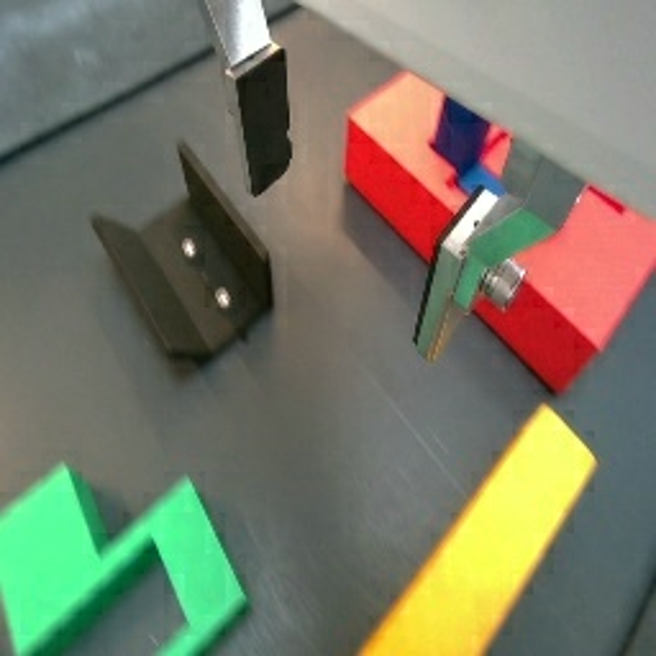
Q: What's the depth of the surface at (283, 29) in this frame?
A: About 19.5 inches
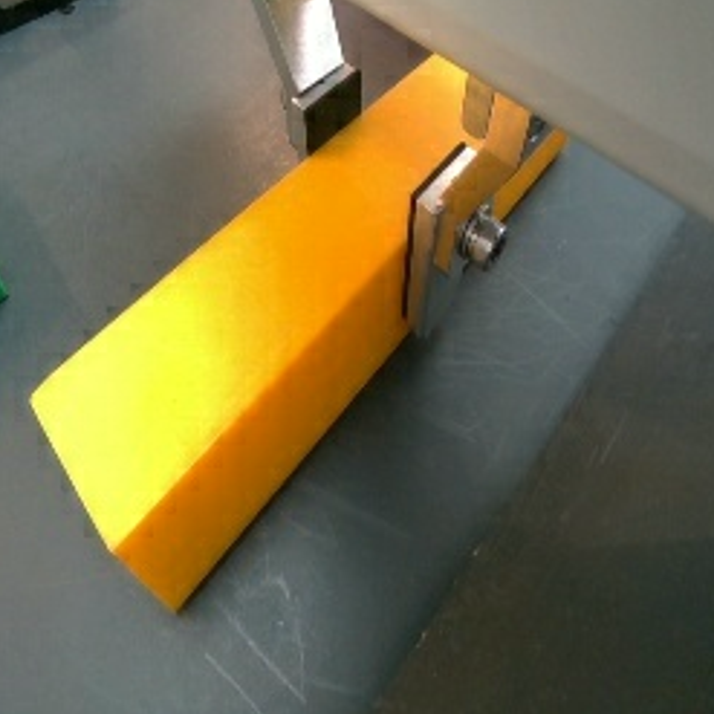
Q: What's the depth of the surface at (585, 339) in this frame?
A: About 6.2 inches
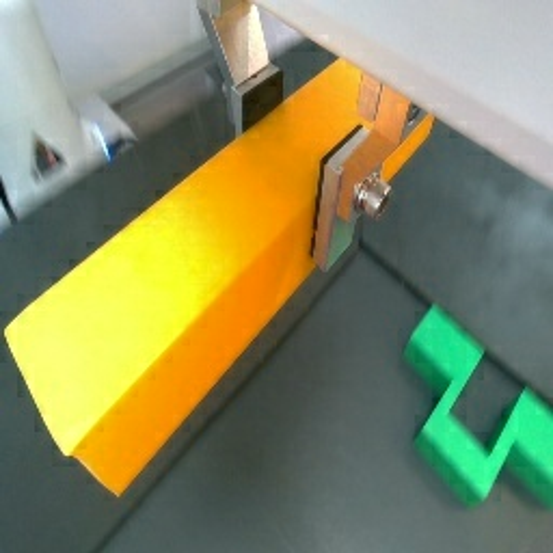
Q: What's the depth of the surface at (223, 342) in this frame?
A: About 4.9 inches
